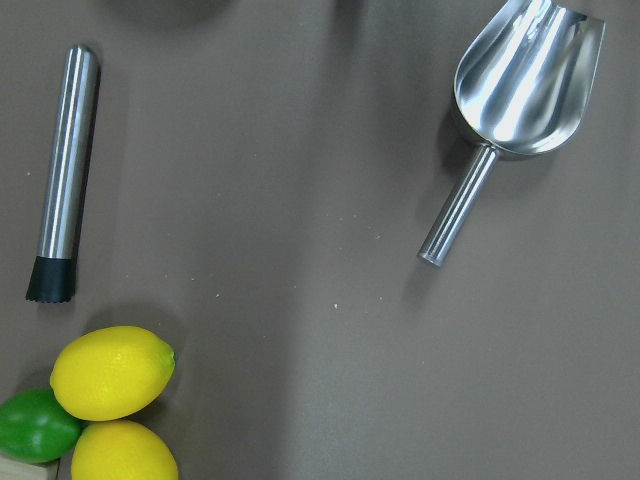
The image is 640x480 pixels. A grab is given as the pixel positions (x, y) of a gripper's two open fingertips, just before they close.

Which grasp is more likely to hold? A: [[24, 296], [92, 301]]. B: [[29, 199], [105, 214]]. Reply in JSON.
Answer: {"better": "B", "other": "off_balance"}

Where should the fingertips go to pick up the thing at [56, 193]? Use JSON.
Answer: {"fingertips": [[45, 172], [98, 177]]}

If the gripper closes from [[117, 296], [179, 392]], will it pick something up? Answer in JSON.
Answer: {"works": false, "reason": "slips"}

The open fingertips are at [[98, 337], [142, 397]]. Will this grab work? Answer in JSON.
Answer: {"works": false, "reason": "too_narrow"}

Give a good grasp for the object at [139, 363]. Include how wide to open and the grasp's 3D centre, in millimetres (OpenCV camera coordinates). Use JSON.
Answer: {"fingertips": [[91, 316], [148, 419]], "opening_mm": 90, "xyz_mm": [-154, 99, 354]}

